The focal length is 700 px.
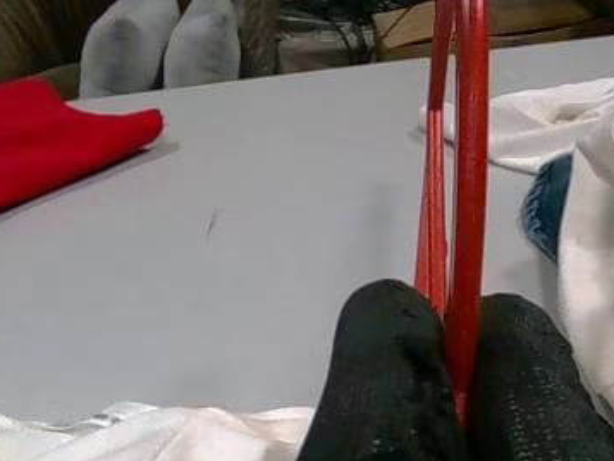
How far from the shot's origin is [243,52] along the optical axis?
124.3 cm

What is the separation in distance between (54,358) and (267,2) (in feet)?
3.306

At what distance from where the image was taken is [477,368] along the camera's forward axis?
75mm

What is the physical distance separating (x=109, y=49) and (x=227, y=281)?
967 millimetres

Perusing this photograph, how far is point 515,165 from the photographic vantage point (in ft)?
1.336

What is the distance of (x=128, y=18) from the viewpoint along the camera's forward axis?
1228mm

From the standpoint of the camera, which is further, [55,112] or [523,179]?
[55,112]

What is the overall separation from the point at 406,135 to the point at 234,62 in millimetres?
801

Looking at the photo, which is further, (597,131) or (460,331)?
(597,131)

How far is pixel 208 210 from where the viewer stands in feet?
1.388

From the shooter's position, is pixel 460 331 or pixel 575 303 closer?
pixel 460 331

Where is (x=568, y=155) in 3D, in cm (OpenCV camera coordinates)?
(14.4, -4.1, 37.2)

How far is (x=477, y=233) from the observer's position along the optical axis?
70 mm

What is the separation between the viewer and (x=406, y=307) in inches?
3.28

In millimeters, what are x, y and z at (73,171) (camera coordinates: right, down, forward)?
(-152, -38, 481)

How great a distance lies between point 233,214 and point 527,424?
358 mm

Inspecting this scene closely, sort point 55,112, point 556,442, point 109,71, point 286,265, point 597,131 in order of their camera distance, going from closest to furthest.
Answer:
1. point 556,442
2. point 597,131
3. point 286,265
4. point 55,112
5. point 109,71

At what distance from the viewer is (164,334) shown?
1.048 ft

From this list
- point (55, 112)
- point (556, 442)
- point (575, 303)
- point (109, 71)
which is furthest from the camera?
point (109, 71)

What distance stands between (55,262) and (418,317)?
1.142 ft

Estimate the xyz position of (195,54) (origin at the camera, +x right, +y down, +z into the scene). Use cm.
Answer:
(-18.5, -29.4, 121.7)

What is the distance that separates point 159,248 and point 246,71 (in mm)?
905

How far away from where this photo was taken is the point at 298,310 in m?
0.318
